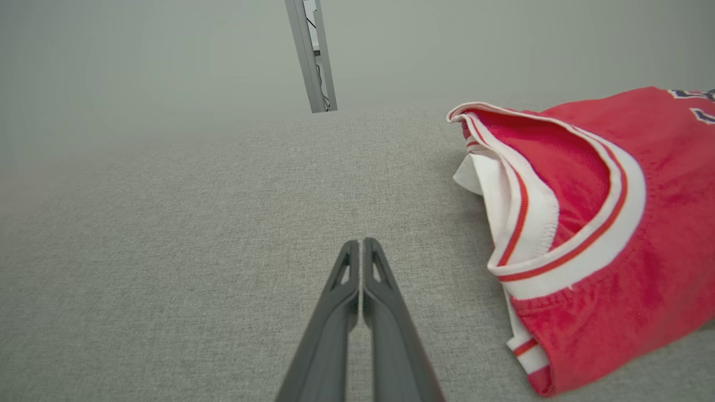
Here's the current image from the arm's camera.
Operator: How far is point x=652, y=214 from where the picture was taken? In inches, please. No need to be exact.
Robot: Depth: 5in.
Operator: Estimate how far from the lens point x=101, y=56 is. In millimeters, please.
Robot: About 589mm.
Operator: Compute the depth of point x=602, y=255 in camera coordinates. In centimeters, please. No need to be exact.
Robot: I'd say 12cm.
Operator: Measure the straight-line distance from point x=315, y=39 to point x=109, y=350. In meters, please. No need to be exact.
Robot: Roughly 0.66m.
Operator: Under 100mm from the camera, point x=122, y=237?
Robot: no
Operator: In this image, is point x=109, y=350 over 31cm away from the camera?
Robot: no
